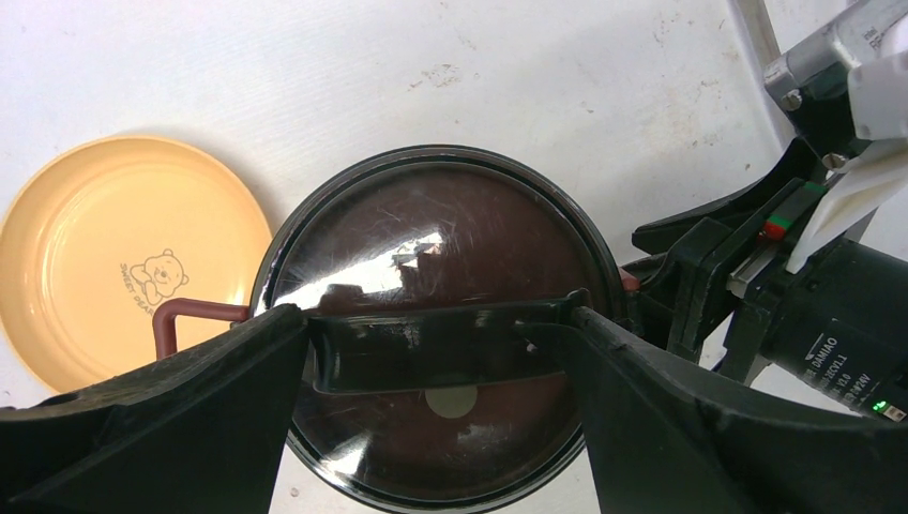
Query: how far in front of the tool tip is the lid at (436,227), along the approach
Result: 0.039 meters
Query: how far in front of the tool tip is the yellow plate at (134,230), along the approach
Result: 0.153 meters
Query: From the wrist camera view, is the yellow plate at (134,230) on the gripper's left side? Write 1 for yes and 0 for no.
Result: 1
